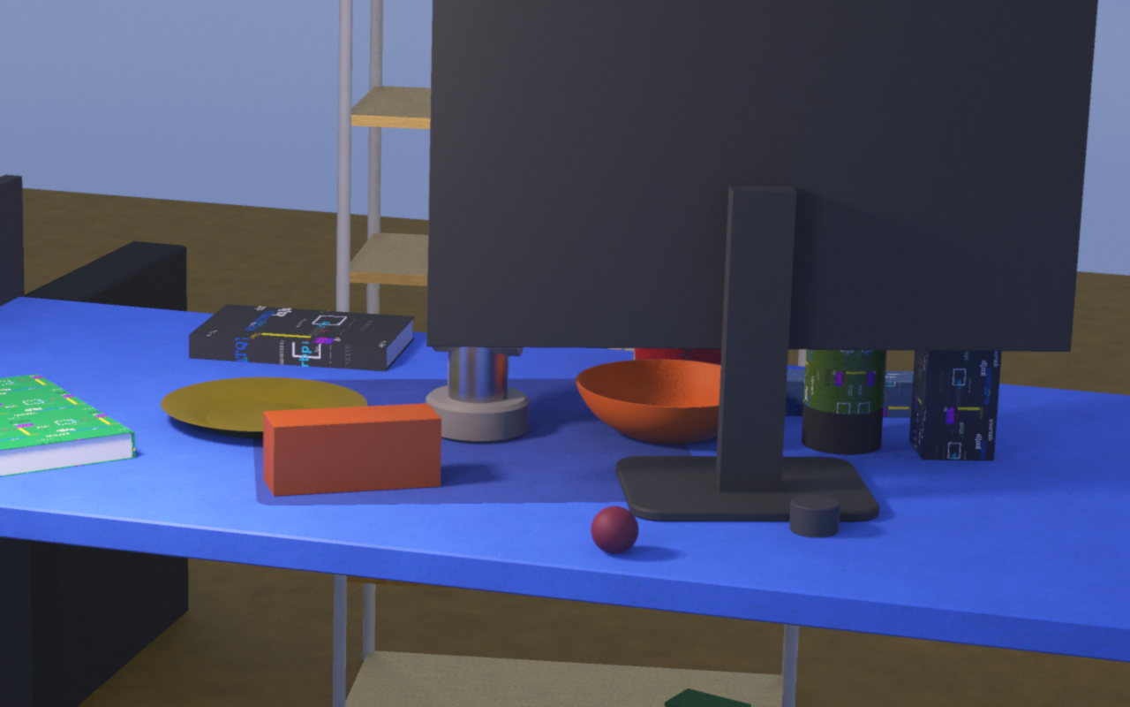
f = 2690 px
Q1. Checking: how far is the book at (302, 338) from the ball at (614, 529)? Use meters.
A1. They're about 0.70 m apart.

Q2. I'd like to know which is nearer the camera: the book at (302, 338) or the monitor at (756, 198).
A2. The closer one is the monitor.

Q3. Compute the depth of the plate at (250, 400) in camera coordinates. Use meters.
A3. The camera is 2.64 m from the plate at (250, 400).

Q4. Based on this photo, what's the distance between the monitor at (756, 198) and the plate at (250, 400)? Use meters.
A4. Approximately 0.60 m.

Q5. Estimate depth: the ball at (614, 529). Use meters.
A5. I'd estimate 2.21 m.

Q6. What's the depth of the point at (350, 426) in this frame? Use meters.
A6. That's 2.36 m.

Q7. Tell me the distance from the camera to the point at (1099, 437). Use meters.
A7. The point at (1099, 437) sits about 2.62 m away.

Q8. How far is the point at (854, 102) from me, looking through this camera? Use meters.
A8. Maybe 2.32 m.

